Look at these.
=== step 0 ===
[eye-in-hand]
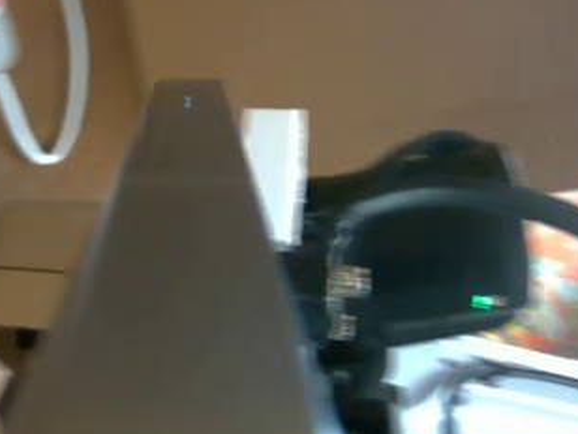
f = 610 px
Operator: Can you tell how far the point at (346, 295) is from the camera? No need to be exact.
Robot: 20 cm
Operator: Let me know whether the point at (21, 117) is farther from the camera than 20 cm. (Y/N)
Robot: Y
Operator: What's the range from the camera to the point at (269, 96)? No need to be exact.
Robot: 84 cm
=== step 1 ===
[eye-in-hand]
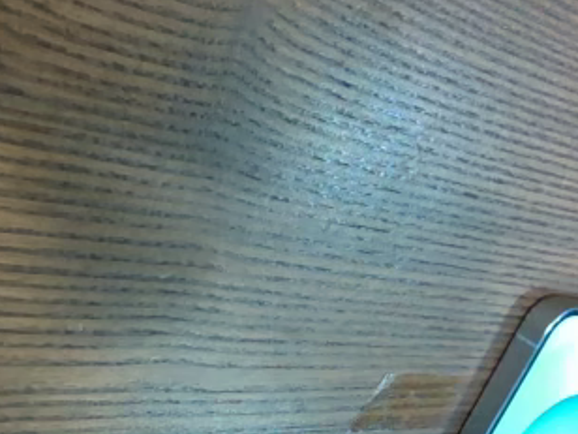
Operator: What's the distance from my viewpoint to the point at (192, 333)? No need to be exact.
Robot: 11 cm
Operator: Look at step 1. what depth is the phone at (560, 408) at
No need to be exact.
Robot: 19 cm
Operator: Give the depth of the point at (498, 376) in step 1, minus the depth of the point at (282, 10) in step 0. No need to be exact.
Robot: -61 cm
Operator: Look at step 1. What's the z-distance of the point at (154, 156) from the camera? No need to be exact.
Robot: 10 cm
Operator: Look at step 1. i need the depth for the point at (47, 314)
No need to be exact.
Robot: 9 cm
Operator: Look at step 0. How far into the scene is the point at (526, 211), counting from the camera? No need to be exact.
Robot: 19 cm
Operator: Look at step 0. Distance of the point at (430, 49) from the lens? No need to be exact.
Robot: 82 cm
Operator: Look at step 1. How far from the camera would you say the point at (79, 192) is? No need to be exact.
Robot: 9 cm
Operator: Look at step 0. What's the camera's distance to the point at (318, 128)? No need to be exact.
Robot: 86 cm
